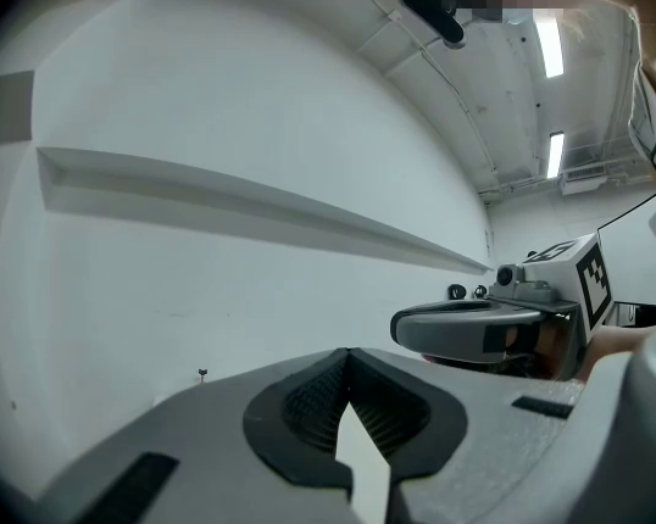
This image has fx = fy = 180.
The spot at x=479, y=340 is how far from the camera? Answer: Close to 9.1 centimetres.
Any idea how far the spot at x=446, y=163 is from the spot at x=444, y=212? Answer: About 100.0 centimetres, straight-line.
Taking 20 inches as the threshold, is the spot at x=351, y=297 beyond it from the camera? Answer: Yes.
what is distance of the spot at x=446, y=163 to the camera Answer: It's 199.9 centimetres away.
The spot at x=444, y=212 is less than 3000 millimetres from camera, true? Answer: Yes.
